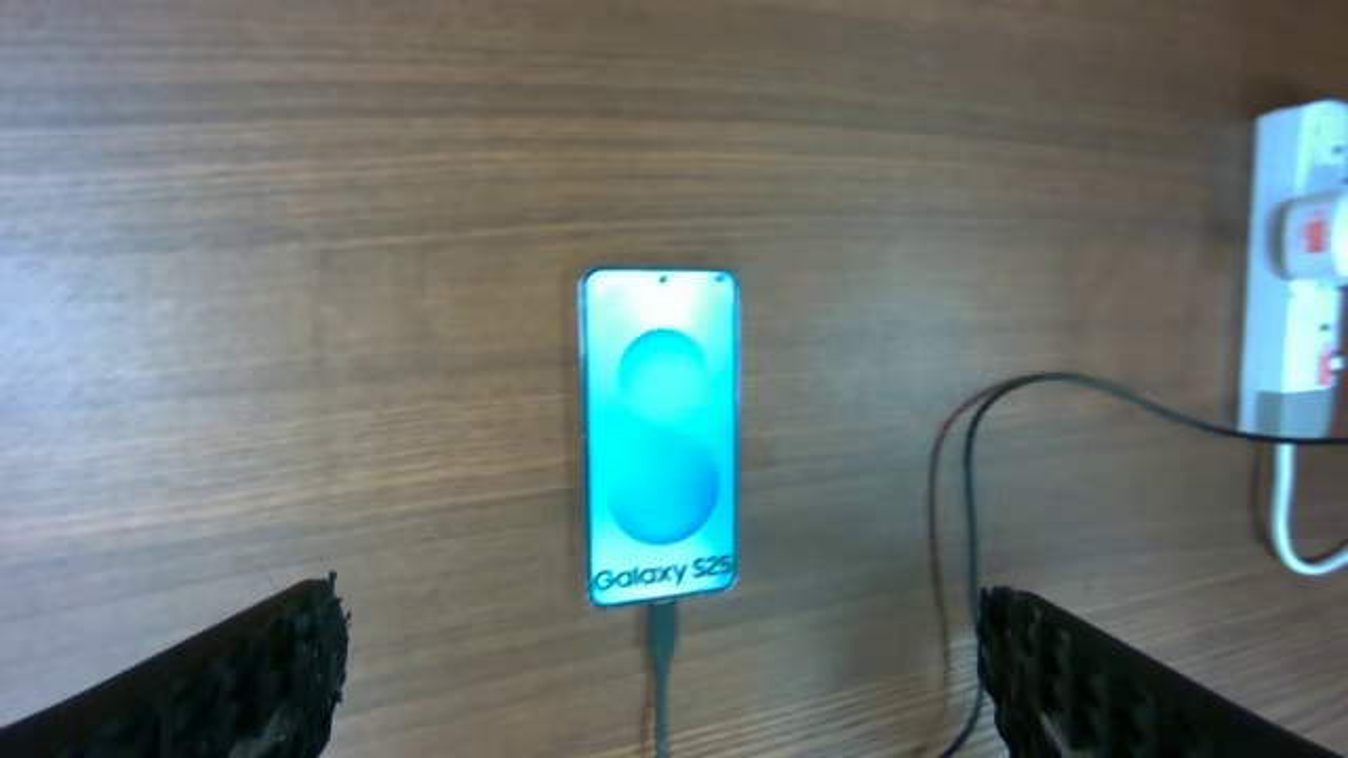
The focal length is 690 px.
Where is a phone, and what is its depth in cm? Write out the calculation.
Position in the image: (658, 312)
Endpoints: (659, 270), (659, 599)
Size in the image = 599 − 270 = 329 px
Physical size ≈ 14.4 cm
Depth = focal length × physical size ÷ size in the image = 690 × 14.4 ÷ 329 = 30.2 cm
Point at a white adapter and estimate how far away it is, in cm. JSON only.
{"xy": [1298, 203], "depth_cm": 39.6}
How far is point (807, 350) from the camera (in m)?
0.328
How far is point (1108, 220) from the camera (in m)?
0.388
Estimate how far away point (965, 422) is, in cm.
36.4
